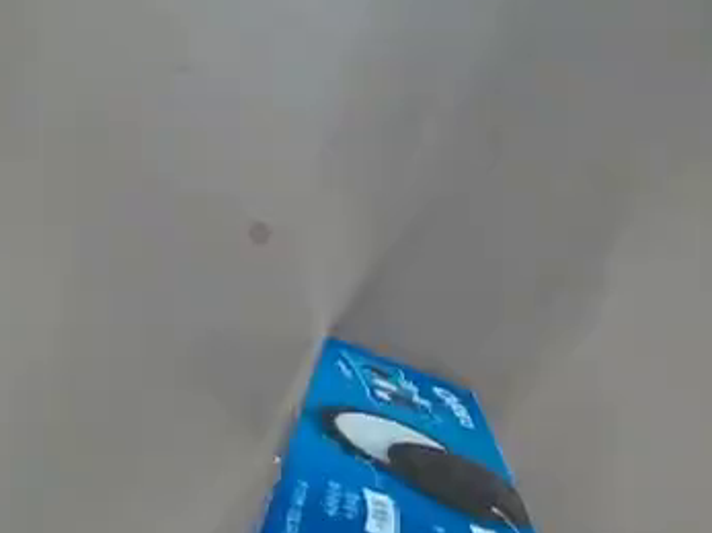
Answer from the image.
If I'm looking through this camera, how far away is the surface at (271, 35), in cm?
It's 29.1 cm away.

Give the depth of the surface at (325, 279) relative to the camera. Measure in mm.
The surface at (325, 279) sits about 296 mm away.

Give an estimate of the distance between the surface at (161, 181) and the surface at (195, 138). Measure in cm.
Estimated: 2.0 cm.

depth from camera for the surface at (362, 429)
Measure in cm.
The depth is 20.0 cm.

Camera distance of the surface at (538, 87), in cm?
I'd estimate 29.1 cm.

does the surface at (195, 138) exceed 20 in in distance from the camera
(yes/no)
No.

